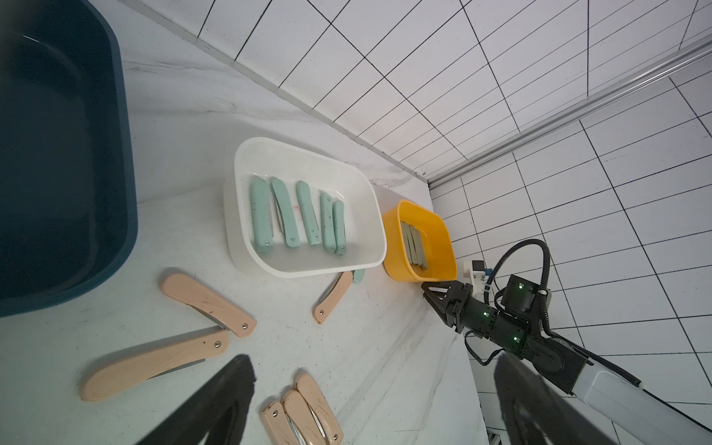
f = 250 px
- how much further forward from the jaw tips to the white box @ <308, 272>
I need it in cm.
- 17.4 centimetres in the pointing direction.
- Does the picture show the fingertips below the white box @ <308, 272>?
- Yes.
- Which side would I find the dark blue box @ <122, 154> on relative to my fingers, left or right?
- Left, no doubt.
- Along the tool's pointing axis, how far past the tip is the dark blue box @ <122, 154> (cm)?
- Looks like 13.3 centimetres.
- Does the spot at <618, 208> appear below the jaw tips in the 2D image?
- No.
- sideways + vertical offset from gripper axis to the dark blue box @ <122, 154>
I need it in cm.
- It's 19.0 centimetres to the left and 4.6 centimetres up in the gripper's frame.
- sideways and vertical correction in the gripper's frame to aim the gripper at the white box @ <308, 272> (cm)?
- To line the gripper up with the white box @ <308, 272> in its own frame, it should move 6.9 centimetres to the left and 9.1 centimetres down.
